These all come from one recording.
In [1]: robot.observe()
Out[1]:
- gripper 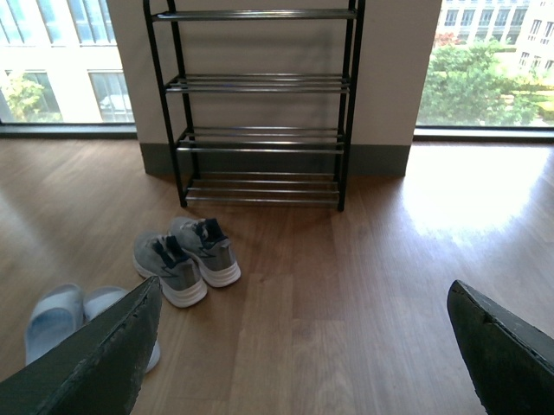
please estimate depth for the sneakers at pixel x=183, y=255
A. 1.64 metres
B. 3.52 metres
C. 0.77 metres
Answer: C
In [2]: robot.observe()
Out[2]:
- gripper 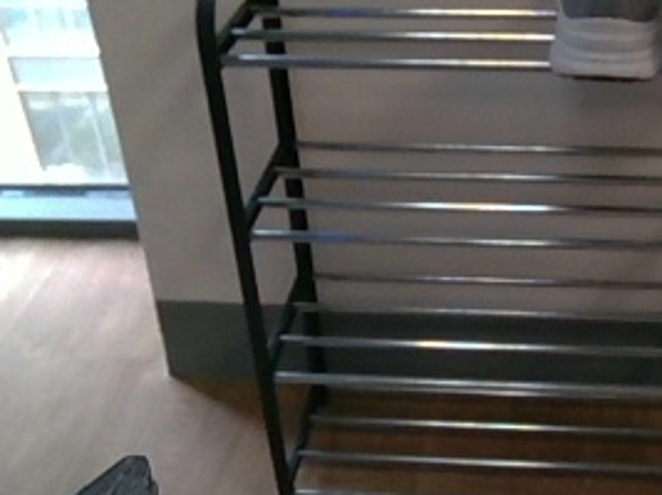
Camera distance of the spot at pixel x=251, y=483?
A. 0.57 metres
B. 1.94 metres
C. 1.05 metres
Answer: C
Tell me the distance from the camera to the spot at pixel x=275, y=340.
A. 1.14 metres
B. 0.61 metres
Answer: A
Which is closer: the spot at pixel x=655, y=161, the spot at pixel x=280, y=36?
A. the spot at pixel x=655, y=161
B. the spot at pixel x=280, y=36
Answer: B
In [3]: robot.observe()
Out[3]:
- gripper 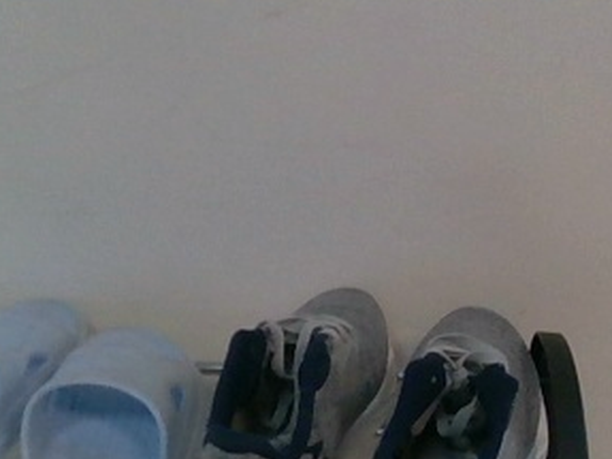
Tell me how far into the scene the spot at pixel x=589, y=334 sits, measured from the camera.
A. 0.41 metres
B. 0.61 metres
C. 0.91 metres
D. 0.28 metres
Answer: B
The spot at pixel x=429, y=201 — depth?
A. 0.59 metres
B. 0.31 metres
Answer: A
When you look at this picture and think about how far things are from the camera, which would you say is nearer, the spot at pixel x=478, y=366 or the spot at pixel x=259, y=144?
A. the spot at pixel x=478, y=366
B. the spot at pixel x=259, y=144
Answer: A
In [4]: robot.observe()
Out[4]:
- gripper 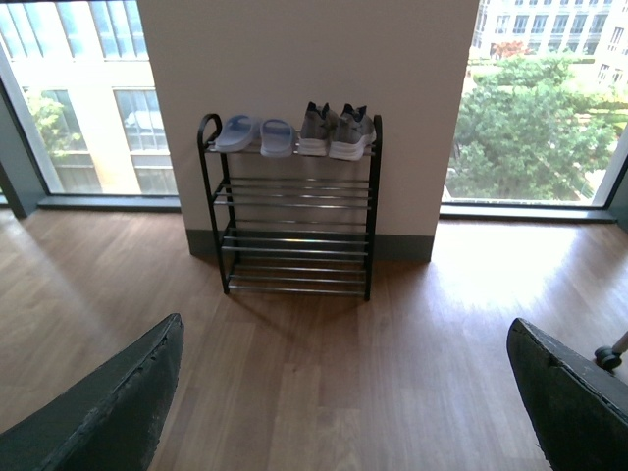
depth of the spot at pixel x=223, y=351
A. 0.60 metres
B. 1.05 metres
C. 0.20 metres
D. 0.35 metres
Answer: B
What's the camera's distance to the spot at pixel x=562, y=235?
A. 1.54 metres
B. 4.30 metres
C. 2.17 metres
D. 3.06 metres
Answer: A
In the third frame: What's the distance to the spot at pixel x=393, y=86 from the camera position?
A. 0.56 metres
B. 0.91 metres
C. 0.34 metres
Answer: A
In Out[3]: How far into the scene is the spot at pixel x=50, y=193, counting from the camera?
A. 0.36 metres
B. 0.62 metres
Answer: B
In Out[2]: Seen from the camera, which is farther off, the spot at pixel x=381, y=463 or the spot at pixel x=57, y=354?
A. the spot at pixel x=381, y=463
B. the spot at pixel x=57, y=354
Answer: B
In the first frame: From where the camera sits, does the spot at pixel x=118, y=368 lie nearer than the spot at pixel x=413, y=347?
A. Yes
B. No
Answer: A
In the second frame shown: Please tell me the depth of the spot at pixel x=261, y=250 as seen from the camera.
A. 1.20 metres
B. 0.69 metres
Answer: A
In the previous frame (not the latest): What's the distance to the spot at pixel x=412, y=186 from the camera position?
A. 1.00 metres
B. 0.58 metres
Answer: B
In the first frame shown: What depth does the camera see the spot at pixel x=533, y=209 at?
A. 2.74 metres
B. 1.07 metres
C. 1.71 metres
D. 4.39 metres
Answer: B
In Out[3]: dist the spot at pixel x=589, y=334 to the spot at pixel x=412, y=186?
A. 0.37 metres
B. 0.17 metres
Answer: B
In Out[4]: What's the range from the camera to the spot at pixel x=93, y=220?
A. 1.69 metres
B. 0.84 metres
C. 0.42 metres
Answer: A
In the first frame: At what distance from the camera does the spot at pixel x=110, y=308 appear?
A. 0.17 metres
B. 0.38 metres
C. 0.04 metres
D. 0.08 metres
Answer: D
